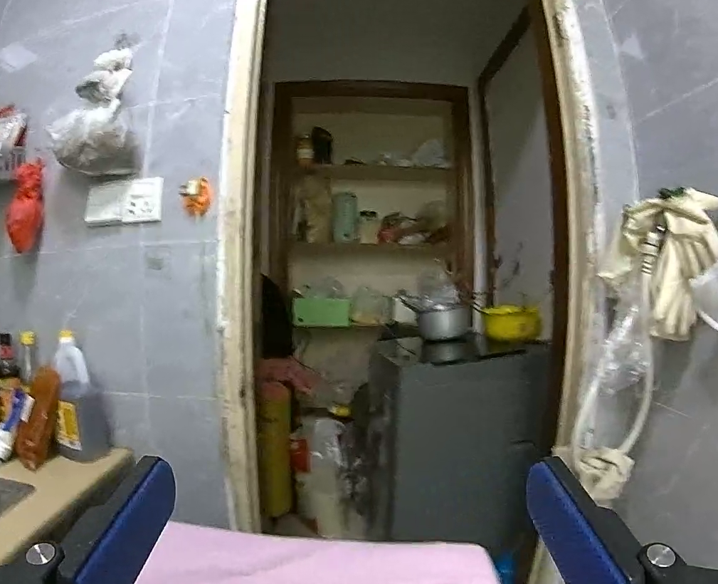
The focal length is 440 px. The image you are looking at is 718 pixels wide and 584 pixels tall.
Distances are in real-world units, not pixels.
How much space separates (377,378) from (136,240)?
0.94 metres

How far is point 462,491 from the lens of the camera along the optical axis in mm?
1174

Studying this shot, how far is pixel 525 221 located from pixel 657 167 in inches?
31.23

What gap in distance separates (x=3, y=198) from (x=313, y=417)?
1463 millimetres

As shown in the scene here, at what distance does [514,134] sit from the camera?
155.4cm

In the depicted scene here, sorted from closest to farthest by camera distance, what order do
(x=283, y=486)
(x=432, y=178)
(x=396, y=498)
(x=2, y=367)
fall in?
1. (x=2, y=367)
2. (x=396, y=498)
3. (x=283, y=486)
4. (x=432, y=178)

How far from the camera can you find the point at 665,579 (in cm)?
5.2

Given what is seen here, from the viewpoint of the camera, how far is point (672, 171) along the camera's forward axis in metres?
0.66

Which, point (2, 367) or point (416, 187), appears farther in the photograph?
point (416, 187)

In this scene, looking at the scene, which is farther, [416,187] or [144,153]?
[416,187]

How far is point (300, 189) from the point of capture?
80.95 inches

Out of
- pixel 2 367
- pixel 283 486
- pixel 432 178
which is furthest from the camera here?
pixel 432 178

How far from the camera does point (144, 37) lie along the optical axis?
2.481 feet

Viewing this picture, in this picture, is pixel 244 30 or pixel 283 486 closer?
pixel 244 30

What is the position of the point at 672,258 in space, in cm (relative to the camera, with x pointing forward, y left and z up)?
(59.6, -52.5, 7.1)

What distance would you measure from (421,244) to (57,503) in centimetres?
183.9

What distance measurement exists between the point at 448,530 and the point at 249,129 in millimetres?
1213

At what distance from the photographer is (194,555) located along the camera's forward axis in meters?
0.44

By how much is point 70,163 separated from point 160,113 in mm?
205

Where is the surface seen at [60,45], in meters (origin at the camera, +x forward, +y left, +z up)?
(0.746, 0.700, 0.620)

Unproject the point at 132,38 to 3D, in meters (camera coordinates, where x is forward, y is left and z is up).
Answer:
(0.754, 0.489, 0.578)

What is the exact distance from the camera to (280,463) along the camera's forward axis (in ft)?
5.31

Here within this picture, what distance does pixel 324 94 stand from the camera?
1992 millimetres
